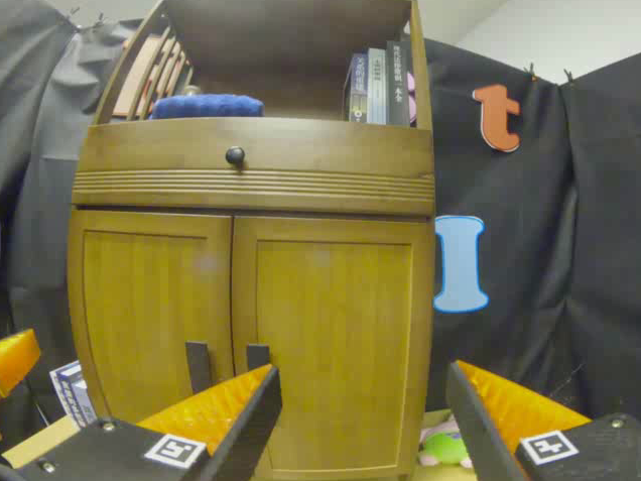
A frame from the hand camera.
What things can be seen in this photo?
Wooden cabinet, books, folded blue cloth, black curtains, orange and blue letters, gripper fingers
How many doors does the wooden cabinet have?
Two doors
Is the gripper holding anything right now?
No, the gripper is open and there is nothing between its fingers.
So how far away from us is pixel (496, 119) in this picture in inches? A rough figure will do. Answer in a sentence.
I'd estimate 36 in.
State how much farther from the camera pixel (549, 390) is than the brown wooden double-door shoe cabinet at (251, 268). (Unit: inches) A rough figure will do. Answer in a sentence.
Pixel (549, 390) is farther by 17 in.
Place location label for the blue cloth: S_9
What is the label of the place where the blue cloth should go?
S_9
